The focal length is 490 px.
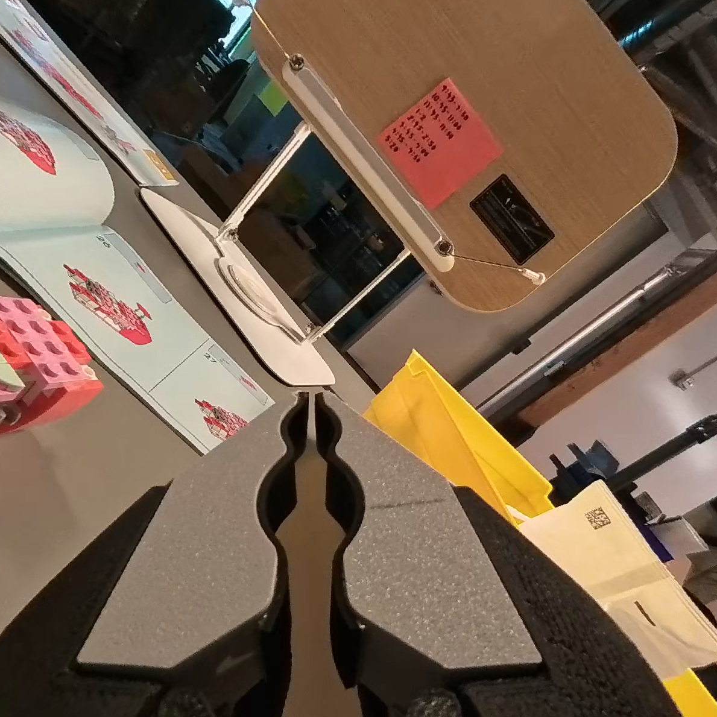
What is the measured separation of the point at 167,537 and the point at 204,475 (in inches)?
0.71

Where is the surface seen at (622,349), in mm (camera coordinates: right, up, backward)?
(1418, 2, -2858)

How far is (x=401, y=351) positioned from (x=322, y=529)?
4.019 metres

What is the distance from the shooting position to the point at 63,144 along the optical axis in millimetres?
280

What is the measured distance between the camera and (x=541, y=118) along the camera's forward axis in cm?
46.7

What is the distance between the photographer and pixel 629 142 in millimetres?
471

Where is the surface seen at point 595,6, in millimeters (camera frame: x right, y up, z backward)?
(1270, 1872, -3205)

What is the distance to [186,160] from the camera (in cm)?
292.0

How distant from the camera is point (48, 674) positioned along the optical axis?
0.176 ft

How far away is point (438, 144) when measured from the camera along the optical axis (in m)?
0.458

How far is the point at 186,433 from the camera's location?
0.778ft

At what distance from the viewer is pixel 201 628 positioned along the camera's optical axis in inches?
2.42

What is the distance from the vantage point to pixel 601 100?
1.550 ft

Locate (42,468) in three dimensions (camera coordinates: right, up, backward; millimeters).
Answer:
(-110, -39, -154)

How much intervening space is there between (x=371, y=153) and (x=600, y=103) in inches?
7.89
